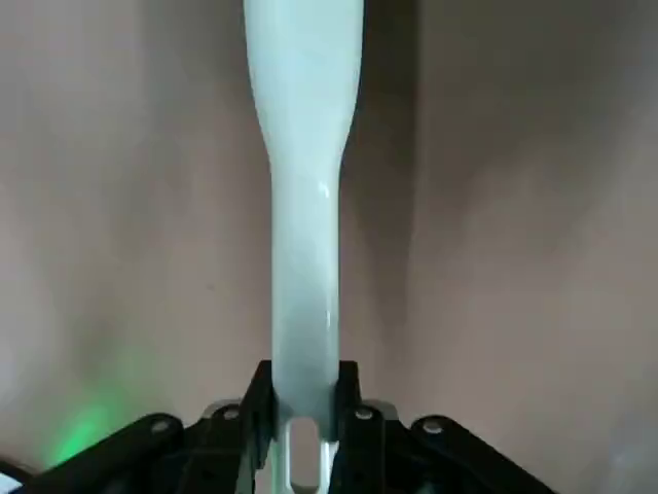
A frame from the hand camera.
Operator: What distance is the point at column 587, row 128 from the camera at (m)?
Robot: 0.191
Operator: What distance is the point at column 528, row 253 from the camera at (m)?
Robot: 0.226
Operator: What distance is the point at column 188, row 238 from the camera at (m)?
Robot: 0.249
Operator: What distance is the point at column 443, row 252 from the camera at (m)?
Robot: 0.231
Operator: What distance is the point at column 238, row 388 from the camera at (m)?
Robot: 0.315
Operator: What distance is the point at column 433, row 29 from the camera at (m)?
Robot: 0.178
